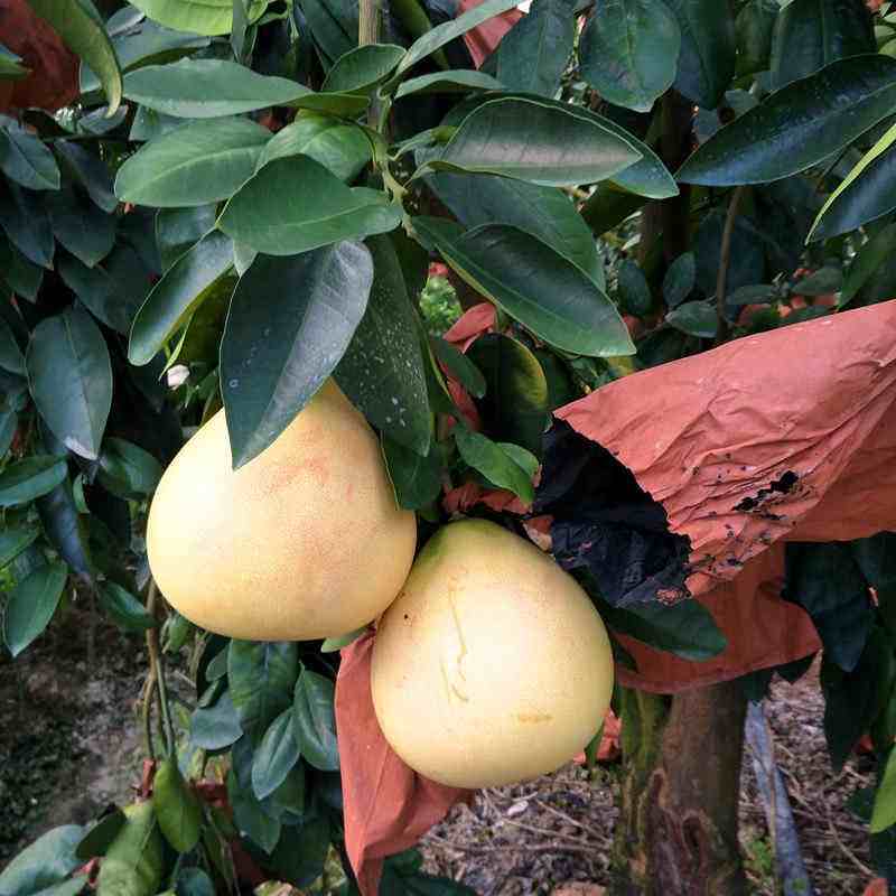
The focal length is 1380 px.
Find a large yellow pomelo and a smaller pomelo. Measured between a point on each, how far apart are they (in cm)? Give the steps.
Large yellow pomelo: pixel (281, 529), depth ≈ 74.7 cm
Smaller pomelo: pixel (490, 661), depth ≈ 80.6 cm
Gap in the image plane ≈ 14.0 cm
Depth gap = 80.6 − 74.7 = 5.9 cm
Distance = √(gap in the image plane² + depth gap²) = √(14.0² + 5.9²) = 15.2 cm
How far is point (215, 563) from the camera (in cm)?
74.9
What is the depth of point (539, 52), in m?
0.87
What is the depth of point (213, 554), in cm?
75.0
